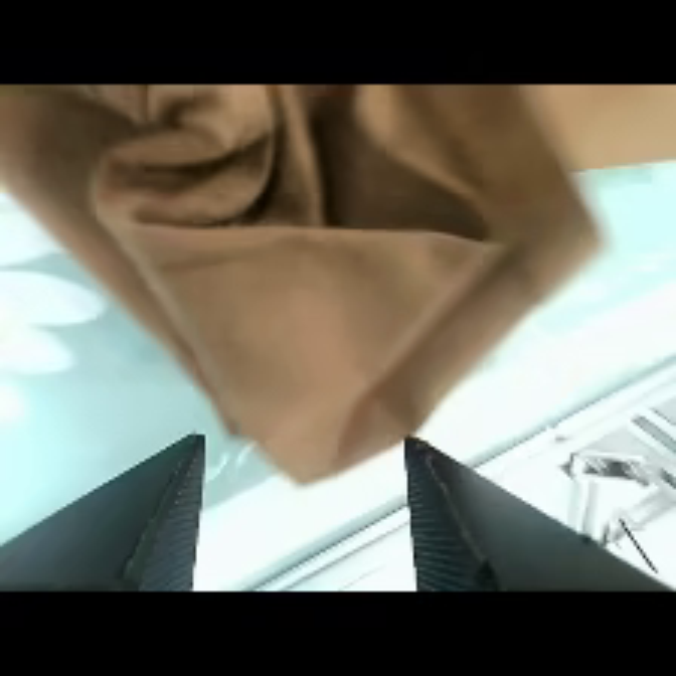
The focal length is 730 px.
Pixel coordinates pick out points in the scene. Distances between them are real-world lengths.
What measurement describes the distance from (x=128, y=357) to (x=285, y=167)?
0.071m

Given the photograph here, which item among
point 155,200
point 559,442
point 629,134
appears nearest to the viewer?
point 155,200

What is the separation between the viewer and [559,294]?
0.958ft

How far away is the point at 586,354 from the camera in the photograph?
325 millimetres

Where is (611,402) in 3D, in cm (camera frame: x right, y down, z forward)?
(14.5, 2.6, 35.4)

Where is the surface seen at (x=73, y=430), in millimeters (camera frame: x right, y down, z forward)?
(-73, 24, 218)

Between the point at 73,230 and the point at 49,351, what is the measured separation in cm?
3.7

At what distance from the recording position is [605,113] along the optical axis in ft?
0.800

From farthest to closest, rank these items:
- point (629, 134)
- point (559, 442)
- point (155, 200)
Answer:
point (559, 442)
point (629, 134)
point (155, 200)

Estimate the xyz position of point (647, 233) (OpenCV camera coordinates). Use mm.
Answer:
(137, -48, 299)

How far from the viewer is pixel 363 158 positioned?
20.6cm

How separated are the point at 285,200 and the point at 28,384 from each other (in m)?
0.088

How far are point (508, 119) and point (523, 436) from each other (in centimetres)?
16.1

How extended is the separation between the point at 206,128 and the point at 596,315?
0.202 meters

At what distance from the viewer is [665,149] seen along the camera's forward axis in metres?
0.269

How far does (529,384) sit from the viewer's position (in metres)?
0.316

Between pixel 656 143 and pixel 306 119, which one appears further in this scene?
pixel 656 143

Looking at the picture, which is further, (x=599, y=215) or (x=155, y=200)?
(x=599, y=215)

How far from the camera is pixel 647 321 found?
0.334 metres

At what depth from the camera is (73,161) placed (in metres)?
0.170

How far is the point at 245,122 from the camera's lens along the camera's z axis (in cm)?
18.3

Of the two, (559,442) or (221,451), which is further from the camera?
(559,442)

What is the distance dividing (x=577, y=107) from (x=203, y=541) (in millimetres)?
199
